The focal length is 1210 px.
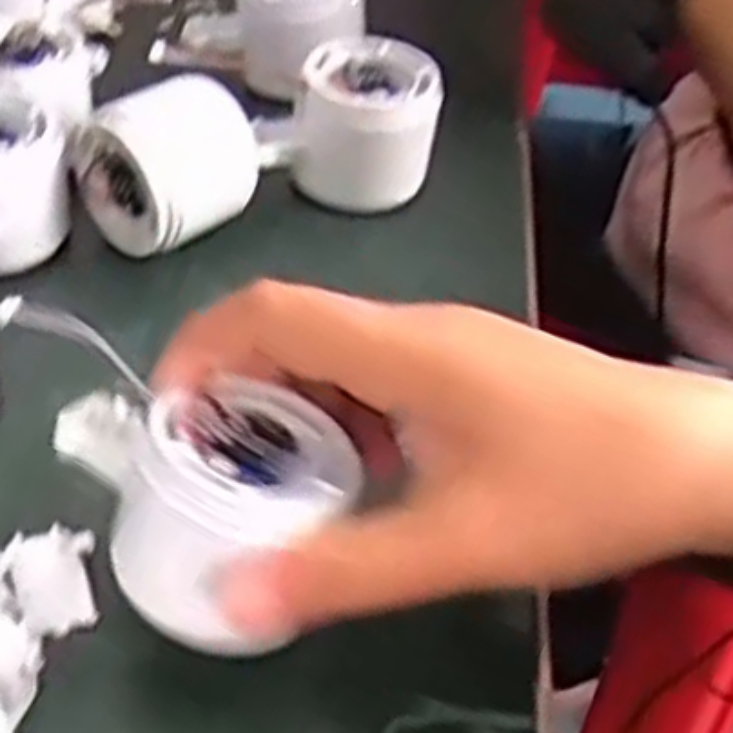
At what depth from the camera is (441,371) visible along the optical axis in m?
0.296

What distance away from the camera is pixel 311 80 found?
1.630ft

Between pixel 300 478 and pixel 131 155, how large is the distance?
0.192 metres

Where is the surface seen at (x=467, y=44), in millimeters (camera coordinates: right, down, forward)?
(67, -220, 852)

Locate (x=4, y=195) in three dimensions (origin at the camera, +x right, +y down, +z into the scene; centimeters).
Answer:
(-13.5, -6.4, 44.5)

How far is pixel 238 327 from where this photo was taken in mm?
306

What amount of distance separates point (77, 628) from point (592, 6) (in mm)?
380

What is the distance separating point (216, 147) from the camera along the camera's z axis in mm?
480

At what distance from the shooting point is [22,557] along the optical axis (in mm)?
360

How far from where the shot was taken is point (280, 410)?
0.327 meters

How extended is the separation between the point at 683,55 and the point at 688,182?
0.210 metres

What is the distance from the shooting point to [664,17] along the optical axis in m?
0.561

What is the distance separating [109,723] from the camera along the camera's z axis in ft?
1.140

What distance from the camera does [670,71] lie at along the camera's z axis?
22.91 inches

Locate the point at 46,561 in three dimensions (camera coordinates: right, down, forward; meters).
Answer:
(-0.097, 0.059, 0.359)
